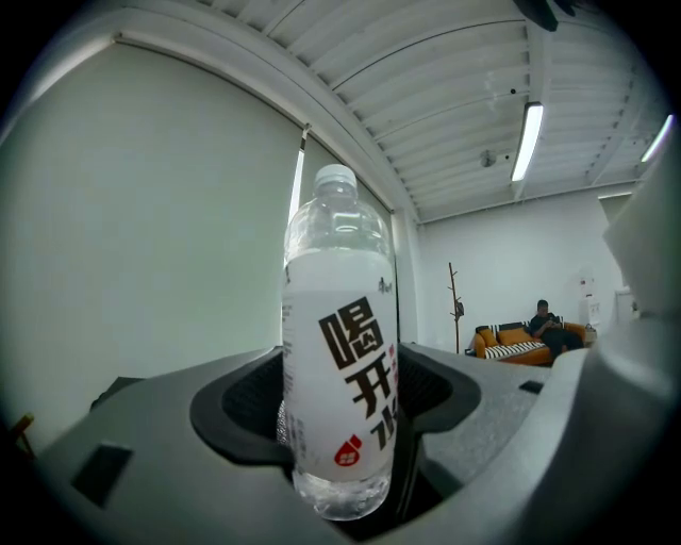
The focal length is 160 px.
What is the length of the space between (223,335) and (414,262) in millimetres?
2355

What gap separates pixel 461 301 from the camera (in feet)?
7.979

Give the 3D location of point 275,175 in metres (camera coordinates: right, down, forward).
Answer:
(-0.385, -0.559, 0.830)

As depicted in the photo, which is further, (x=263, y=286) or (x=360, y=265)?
(x=263, y=286)

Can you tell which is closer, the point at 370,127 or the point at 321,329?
the point at 321,329

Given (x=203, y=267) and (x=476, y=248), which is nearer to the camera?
(x=203, y=267)

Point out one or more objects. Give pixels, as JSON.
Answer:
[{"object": "upright water bottle", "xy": [341, 350]}]

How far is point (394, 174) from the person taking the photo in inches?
75.51

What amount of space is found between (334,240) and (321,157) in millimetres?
1455

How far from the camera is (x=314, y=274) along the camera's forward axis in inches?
3.42

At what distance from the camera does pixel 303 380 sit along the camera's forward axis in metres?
0.079

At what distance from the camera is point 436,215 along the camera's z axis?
9.122ft

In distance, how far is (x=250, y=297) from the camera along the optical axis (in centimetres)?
67.1

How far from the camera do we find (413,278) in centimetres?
210.6

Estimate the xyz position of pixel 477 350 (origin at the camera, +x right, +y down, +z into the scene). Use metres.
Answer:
(1.992, 1.186, 1.762)

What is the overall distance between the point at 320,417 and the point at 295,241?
10.9 cm

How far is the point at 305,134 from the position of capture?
105.9 centimetres

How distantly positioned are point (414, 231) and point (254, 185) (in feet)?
8.692
